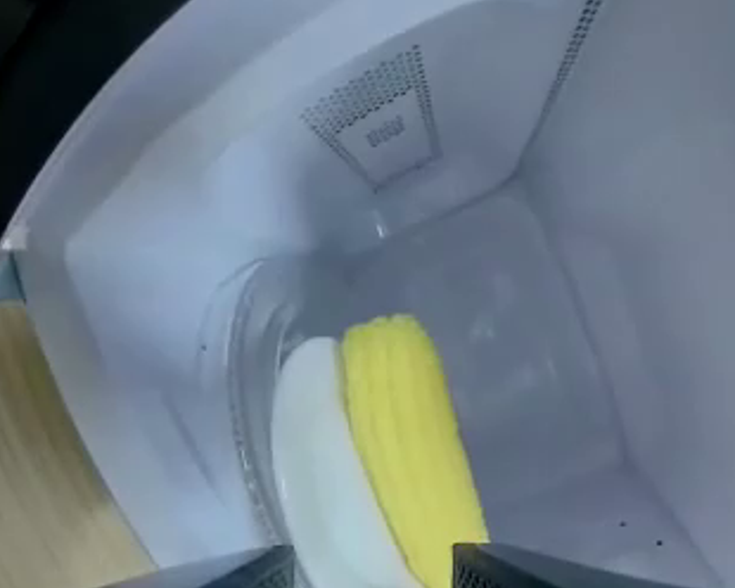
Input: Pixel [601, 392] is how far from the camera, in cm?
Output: 26.1 centimetres.
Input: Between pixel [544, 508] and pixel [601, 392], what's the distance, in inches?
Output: 4.4 inches.
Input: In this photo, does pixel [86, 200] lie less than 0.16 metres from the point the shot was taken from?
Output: Yep.
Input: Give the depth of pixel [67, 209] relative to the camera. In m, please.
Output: 0.079 metres.
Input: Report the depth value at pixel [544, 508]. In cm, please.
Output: 24.6 centimetres.
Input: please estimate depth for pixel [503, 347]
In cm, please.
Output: 28.0 centimetres.
